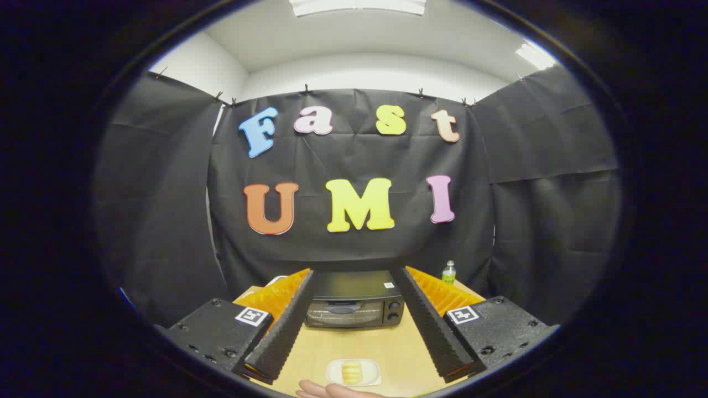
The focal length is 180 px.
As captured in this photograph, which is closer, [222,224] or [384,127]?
[222,224]

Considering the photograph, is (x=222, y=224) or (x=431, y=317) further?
(x=222, y=224)

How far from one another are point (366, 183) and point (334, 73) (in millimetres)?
1152

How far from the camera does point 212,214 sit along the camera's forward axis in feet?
2.673

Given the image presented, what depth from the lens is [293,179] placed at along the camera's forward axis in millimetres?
938

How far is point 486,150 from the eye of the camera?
3.282 ft

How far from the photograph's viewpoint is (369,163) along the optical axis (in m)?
1.004

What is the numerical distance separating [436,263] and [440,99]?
136.3cm

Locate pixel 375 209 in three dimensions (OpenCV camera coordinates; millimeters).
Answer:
(92, 21, 951)

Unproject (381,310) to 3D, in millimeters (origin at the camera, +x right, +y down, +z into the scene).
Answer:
(73, 370, 468)

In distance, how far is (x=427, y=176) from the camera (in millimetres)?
1001

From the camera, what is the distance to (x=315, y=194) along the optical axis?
3.075 feet

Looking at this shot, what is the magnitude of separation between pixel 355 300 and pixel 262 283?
68.2 centimetres

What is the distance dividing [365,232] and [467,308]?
85.7 cm

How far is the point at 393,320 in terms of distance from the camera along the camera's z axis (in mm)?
466

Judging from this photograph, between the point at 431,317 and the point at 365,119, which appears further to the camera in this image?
the point at 365,119

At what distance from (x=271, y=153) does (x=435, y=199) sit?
99.2 cm

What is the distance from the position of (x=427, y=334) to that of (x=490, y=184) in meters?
1.283

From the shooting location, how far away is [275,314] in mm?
75

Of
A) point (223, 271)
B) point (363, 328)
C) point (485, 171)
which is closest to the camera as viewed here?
point (363, 328)

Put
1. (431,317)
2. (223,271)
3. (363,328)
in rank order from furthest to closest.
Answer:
(223,271) → (363,328) → (431,317)

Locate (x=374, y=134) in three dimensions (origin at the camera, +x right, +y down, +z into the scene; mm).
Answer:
(96, -499, 1021)

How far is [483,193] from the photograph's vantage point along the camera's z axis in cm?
98.2
